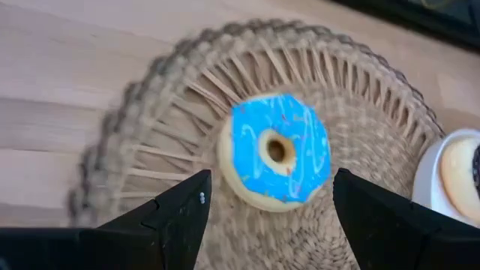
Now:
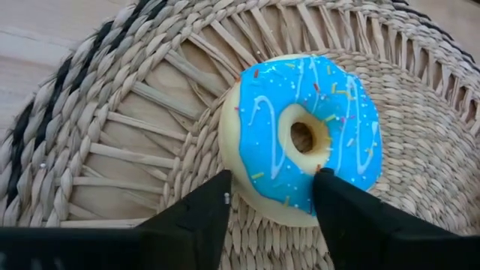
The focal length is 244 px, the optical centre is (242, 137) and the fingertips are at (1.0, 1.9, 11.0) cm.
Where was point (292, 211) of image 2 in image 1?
[271, 200]
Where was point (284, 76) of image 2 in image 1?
[261, 111]
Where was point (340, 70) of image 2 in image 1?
[299, 104]
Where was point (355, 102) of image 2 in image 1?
[310, 126]
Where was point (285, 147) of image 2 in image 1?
[264, 158]
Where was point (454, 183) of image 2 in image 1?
[391, 173]
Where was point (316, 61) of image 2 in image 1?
[283, 99]
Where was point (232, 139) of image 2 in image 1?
[227, 155]
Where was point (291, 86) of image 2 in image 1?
[266, 118]
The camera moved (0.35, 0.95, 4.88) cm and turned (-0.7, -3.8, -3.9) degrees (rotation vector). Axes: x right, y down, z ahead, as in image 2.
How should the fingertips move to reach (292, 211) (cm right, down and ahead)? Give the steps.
Same point in image 1: (271, 200)
Lens distortion: small, but the parallax is too slight for a reliable depth
Depth by eye ≈ 10.1 cm
Right of the camera = (x − centre x) × depth ÷ focal length = (292 − 242) × 10.1 ÷ 244 = 2.1 cm
Down from the camera = (y − centre y) × depth ÷ focal length = (211 − 137) × 10.1 ÷ 244 = 3.1 cm
Offset = (right, down, depth) − fingertips = (2.1, 3.1, 10.1) − (1.0, 1.9, 11.0) = (1.1, 1.2, -0.9) cm
Would closing now pinch that exact spot? yes
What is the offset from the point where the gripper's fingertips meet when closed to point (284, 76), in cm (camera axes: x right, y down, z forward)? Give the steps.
Same point in image 1: (261, 111)
Lens distortion: small
Without the rotation = (261, 111) rotated by (0.7, 3.8, 3.9) degrees = (279, 110)
Parallax in y = 110 − 76 = 34 px
Pixels from centre = 110 − 137 = -27 px
Depth = (focal length × move down − pixels from centre × move ahead) ÷ parallax = (244 × 0.95 − (-27) × 4.88) ÷ 34 = (231.8 − (-131.76)) ÷ 34 = 363.56 ÷ 34 = 10.7 cm
Right of the camera = (x − centre x) × depth ÷ focal length = (284 − 242) × 10.7 ÷ 244 = 1.8 cm
Down from the camera = (y − centre y) × depth ÷ focal length = (76 − 137) × 10.7 ÷ 244 = -2.7 cm
Offset = (right, down, depth) − fingertips = (1.8, -2.7, 10.7) − (1.0, 1.9, 11.0) = (0.8, -4.6, -0.3) cm
Would closing now pinch that exact spot? no
